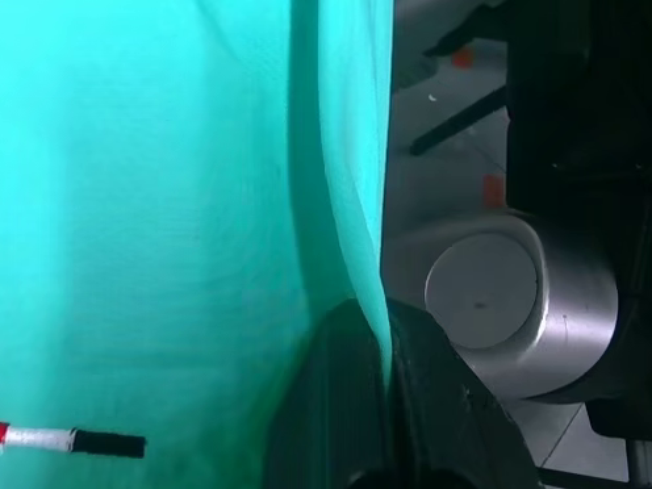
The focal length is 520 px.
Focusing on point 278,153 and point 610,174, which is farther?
point 610,174

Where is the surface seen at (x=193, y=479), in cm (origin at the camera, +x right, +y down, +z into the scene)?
(-2.3, 4.2, 8.9)

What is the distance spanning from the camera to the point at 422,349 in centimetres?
7.3

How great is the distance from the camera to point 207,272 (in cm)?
10.5

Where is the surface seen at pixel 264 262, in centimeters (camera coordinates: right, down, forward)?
(-1.2, 0.4, 10.3)

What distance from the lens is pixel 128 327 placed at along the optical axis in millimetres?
100

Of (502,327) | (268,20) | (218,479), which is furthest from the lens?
(502,327)

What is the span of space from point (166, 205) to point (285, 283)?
32 mm

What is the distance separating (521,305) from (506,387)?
1.66 inches

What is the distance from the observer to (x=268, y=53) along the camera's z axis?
0.116m

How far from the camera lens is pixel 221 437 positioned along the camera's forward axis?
91 millimetres

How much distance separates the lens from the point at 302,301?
9.5 cm

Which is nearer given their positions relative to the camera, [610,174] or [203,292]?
[203,292]

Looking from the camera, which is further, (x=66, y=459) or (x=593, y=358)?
(x=593, y=358)

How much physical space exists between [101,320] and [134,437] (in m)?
0.024

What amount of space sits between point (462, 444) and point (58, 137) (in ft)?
0.338

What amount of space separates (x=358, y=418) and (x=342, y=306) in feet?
0.066

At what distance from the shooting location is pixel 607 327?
0.258 m

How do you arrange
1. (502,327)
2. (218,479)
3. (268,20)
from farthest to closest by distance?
(502,327)
(268,20)
(218,479)

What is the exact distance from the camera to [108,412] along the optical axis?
0.305ft

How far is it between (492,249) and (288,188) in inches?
7.21

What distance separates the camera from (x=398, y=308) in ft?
0.261

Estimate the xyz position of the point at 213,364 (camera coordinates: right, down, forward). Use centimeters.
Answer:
(-2.1, 2.3, 9.7)
